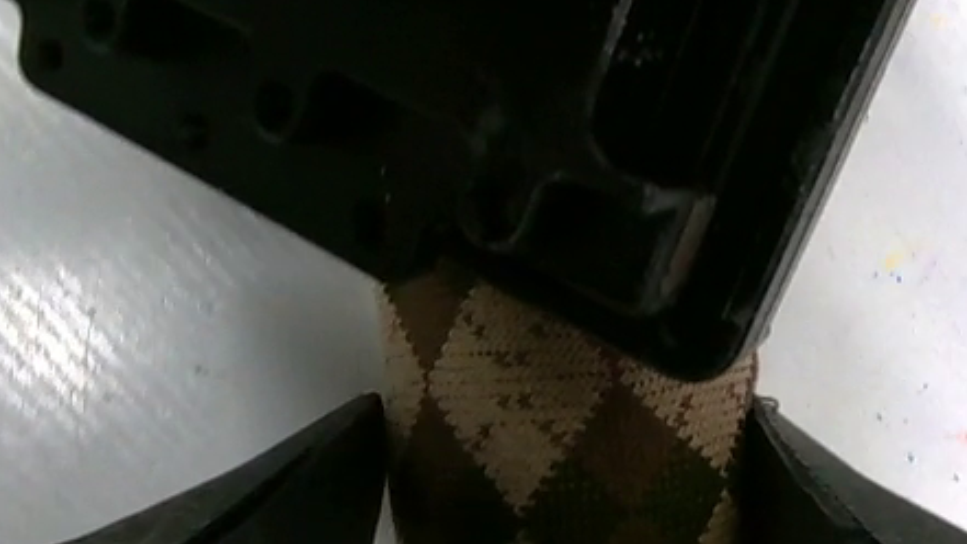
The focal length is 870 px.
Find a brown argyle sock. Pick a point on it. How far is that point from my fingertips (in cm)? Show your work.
Where the fingertips would meet: at (556, 414), depth ≈ 14.9 cm
Brown argyle sock: at (566, 477), depth ≈ 11.8 cm
Forward = object depth − fingertip depth = 11.8 − 14.9 = -3.1 cm
Right of the fingertips ≈ 0.2 cm
Down from the fingertips ≈ 0.5 cm
Straight-line distance = √(forward² + right² + down²) = √((-3.1)² + 0.2² + 0.5²) = 3.1 cm
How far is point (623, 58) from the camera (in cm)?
5.4
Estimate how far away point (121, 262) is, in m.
0.151
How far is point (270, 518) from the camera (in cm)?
9.4
